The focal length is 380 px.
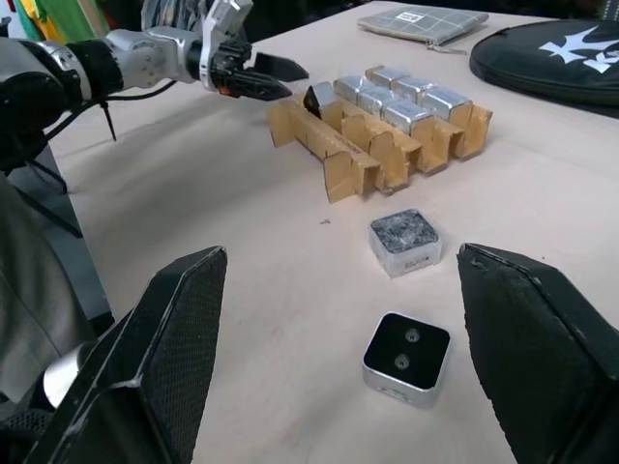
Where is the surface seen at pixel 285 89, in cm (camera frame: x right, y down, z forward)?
(-2.2, -16.1, 44.1)

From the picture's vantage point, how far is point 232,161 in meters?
0.43

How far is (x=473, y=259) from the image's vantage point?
9.2cm

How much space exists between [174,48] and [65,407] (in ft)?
1.53

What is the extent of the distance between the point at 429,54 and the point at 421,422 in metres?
0.55

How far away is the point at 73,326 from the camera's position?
826 mm

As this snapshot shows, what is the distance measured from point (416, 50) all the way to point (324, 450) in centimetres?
59.5

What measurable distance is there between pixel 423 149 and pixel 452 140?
0.110 feet

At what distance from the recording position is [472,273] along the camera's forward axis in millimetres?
93

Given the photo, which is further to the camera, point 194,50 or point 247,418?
point 194,50

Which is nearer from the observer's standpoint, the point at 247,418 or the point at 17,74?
the point at 247,418

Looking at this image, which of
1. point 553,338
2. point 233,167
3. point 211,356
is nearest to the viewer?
point 553,338

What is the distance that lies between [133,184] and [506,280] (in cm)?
43.3

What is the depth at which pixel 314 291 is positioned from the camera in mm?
274

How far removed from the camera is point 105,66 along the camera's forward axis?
391 millimetres

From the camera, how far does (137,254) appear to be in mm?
338

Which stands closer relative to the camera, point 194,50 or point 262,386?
point 262,386

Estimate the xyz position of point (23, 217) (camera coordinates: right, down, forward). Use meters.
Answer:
(-0.576, -0.021, 0.770)

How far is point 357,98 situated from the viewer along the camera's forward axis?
0.40 meters

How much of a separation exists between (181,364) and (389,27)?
0.73 metres

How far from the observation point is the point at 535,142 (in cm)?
36.8

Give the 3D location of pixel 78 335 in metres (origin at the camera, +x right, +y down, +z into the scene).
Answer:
(-0.503, 0.240, 0.838)

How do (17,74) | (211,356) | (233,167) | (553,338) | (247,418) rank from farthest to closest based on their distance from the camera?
(233,167) → (17,74) → (247,418) → (211,356) → (553,338)
